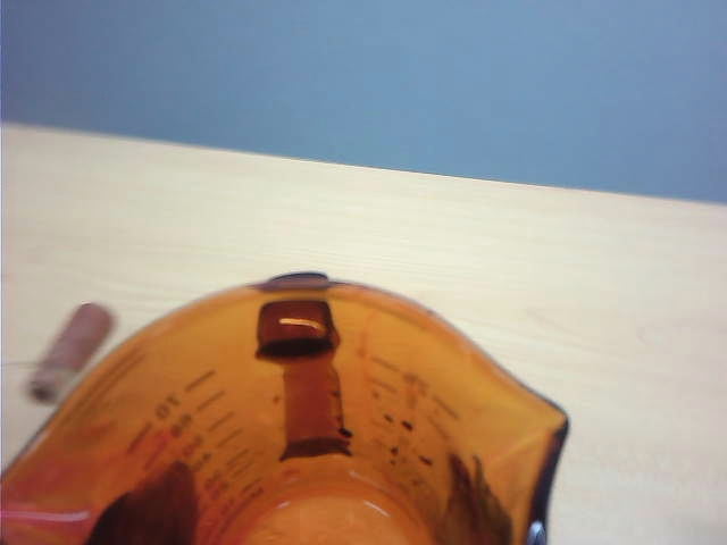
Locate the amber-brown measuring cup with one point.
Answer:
(298, 420)

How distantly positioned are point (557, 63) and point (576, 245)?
0.148 m

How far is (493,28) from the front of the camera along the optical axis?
1.314 feet

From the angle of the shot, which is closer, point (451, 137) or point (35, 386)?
point (35, 386)

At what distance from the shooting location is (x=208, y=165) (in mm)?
474

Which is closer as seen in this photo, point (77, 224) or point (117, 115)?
point (77, 224)

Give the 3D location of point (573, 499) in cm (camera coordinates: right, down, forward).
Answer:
(8.0, 9.0, 20.5)

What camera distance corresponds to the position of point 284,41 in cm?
44.1

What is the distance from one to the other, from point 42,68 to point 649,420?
22.99 inches

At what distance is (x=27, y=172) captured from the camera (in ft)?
1.465

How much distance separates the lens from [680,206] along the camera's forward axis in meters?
0.433

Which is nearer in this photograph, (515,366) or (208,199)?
(515,366)

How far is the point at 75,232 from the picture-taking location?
36.7 cm

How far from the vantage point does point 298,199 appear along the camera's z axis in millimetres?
422

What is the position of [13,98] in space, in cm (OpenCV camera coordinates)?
(-36.5, -17.7, 52.8)

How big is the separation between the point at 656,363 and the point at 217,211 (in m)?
0.310

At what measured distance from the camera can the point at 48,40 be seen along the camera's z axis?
0.487 m

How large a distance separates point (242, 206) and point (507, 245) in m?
0.206
